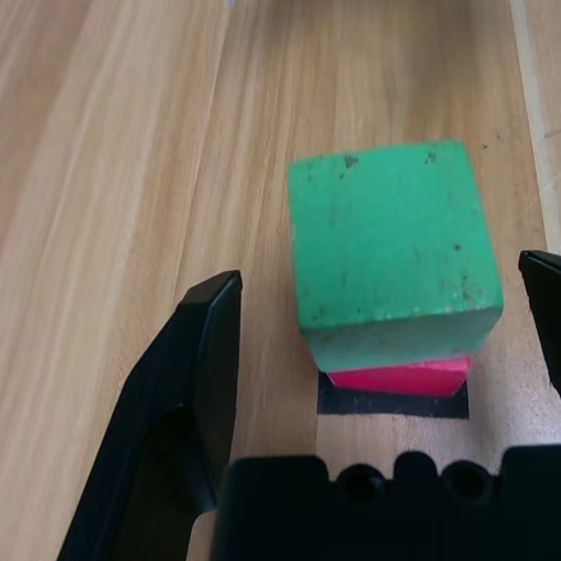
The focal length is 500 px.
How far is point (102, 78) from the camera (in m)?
0.24
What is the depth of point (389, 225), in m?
0.10
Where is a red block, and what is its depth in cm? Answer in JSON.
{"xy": [438, 379], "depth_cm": 14.0}
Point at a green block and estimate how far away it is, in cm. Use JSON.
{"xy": [398, 286], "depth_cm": 9.9}
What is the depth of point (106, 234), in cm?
20.6
